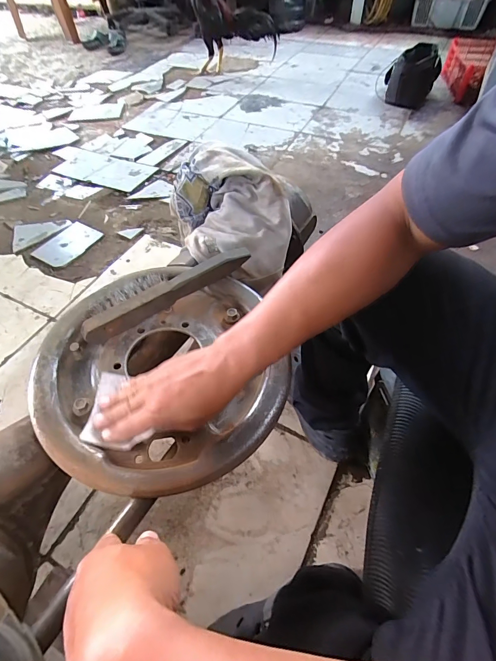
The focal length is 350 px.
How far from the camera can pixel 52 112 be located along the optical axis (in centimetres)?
158.8

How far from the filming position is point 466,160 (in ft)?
0.82

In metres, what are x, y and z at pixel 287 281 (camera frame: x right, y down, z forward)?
(0.038, -0.048, 0.345)

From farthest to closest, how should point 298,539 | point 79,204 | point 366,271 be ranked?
point 79,204
point 298,539
point 366,271

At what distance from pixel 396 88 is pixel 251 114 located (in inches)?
21.81

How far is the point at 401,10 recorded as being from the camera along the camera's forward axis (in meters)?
1.48

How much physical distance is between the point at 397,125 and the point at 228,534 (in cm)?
143.6

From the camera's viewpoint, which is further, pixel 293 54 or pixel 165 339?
pixel 293 54

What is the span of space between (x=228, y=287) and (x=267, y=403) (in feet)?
0.58

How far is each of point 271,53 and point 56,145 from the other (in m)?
1.01

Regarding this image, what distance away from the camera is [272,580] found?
582mm

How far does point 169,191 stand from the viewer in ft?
4.06

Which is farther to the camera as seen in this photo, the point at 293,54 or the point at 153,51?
the point at 153,51

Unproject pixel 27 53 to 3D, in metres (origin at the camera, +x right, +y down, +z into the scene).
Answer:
(-1.246, -1.569, 1.998)

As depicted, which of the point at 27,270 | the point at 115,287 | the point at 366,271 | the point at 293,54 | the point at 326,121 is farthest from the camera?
the point at 293,54

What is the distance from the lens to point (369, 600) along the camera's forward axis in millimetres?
419

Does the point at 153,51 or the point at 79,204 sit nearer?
the point at 79,204

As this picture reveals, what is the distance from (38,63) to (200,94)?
3.434ft

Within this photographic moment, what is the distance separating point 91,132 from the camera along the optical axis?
1.50 meters

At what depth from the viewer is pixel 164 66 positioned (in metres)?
1.77

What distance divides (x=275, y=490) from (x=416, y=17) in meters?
1.92

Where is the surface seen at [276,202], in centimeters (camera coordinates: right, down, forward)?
(4.3, -19.5, 53.7)

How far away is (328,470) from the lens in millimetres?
686
